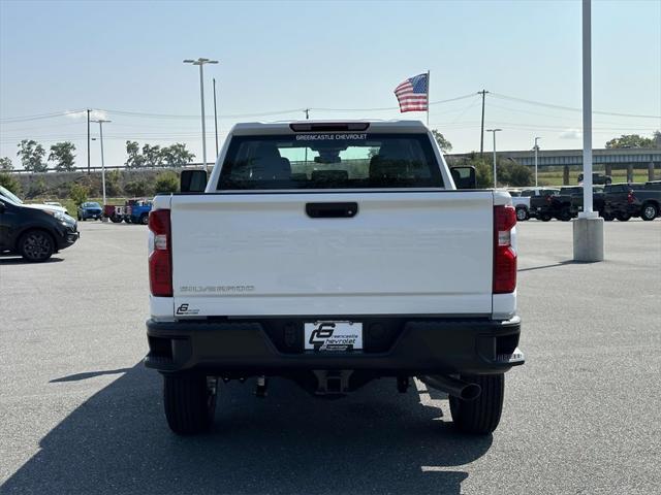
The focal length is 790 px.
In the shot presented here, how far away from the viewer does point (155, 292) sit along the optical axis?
14.5ft

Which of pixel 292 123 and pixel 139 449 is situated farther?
pixel 292 123

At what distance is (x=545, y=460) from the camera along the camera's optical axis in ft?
15.5

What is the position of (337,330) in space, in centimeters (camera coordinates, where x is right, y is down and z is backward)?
(4, 46, -442)

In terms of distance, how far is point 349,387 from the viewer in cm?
468

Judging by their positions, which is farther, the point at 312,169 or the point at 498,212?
the point at 312,169

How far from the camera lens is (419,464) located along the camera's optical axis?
4.71 meters

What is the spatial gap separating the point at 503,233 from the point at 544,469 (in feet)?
4.59

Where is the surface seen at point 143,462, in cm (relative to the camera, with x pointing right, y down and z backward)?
(-113, 129, -476)

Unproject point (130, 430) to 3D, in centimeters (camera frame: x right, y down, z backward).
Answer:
(-137, 126, -543)

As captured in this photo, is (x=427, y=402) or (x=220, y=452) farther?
(x=427, y=402)

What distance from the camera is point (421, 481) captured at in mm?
4422

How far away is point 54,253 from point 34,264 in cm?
184

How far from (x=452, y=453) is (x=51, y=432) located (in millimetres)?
2723

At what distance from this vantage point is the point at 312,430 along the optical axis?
5.45 meters

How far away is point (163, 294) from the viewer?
174 inches

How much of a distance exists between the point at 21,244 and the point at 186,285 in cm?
1618

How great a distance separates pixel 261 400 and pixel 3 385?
93.9 inches

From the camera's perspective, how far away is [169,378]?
196 inches

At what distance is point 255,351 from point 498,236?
1480 millimetres

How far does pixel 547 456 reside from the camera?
4.80 m
